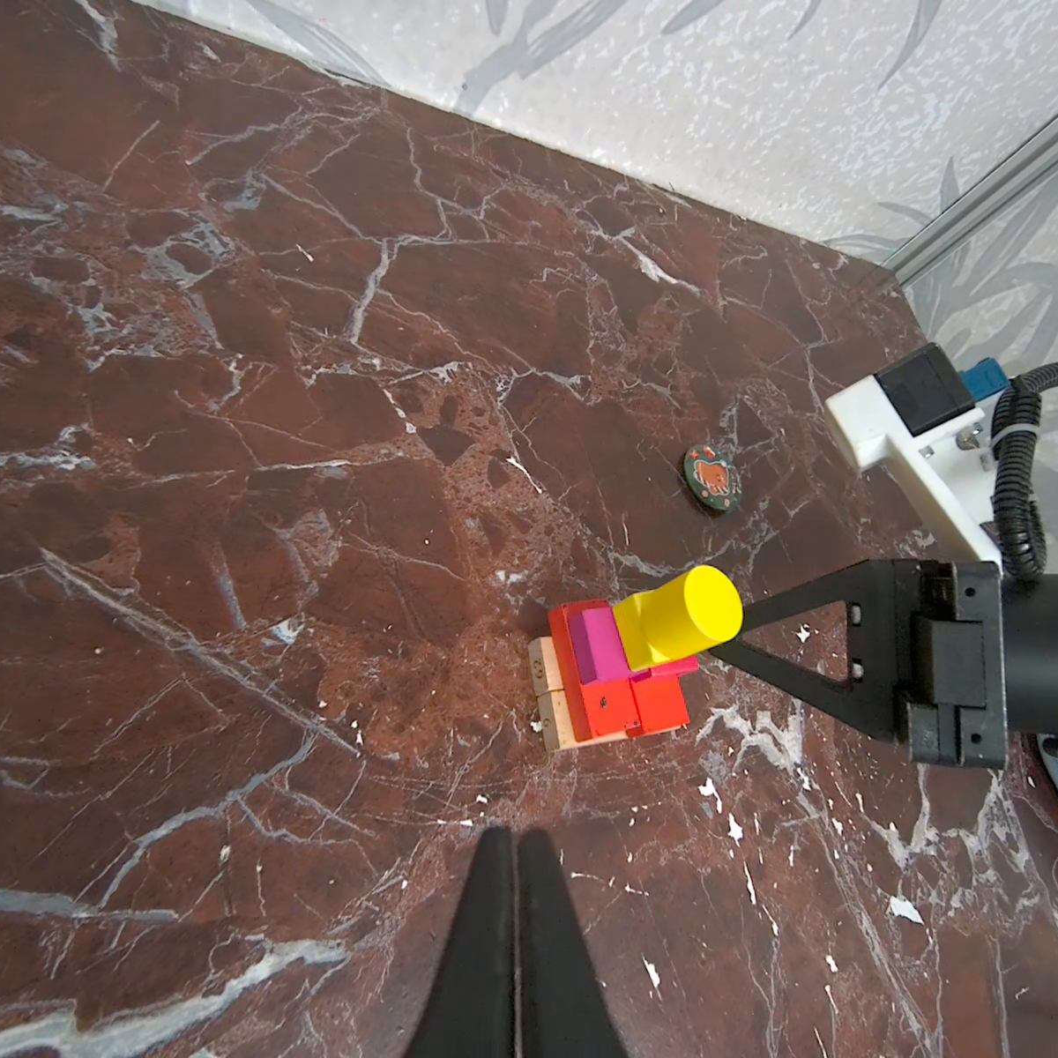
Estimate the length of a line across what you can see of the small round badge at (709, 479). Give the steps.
True size ≈ 4.8 cm
Edges: (696, 445), (723, 512)
Apparent size = √((723 − 696)² + (512 − 445)²) = 72 px
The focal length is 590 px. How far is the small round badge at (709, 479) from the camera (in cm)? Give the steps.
Depth = focal length × true size ÷ apparent size = 590 × 4.8 ÷ 72 = 39.3 cm
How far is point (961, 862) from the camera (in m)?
0.392
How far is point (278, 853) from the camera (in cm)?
22.3
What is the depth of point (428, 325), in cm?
35.5
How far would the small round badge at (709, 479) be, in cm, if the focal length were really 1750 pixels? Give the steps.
Depth = focal length × true size ÷ apparent size = 1750 × 4.8 ÷ 72 = 116.7 cm
